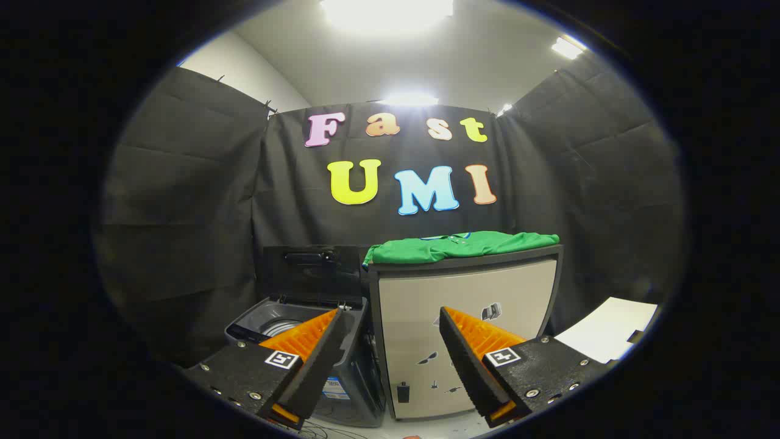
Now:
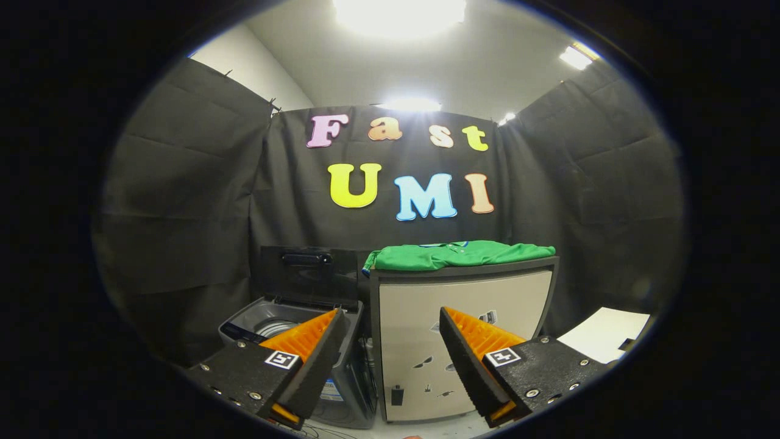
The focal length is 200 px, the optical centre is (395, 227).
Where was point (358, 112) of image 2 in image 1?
[354, 109]
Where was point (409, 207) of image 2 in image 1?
[410, 201]
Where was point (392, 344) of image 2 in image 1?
[396, 340]
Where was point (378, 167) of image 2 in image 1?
[377, 162]
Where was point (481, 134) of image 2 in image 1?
[480, 125]
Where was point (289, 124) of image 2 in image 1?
[286, 125]
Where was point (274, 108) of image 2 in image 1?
[270, 110]
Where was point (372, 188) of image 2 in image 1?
[373, 184]
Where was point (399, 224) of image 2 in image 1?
[401, 218]
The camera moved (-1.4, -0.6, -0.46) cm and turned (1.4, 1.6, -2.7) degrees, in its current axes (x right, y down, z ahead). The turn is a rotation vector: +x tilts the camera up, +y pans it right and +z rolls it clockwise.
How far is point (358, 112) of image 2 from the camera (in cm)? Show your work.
Same point in image 1: (354, 109)
Lens distortion: too large to triangulate
Depth by eye ~ 118.6 cm
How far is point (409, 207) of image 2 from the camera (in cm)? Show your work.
Same point in image 1: (410, 201)
Lens distortion: small
Without the rotation = (410, 201) rotated by (-1.4, -1.6, 2.7) degrees = (405, 207)
Parallax in x = 405 - 409 = -4 px, too small to triangulate
Depth by eye ~ 115.0 cm
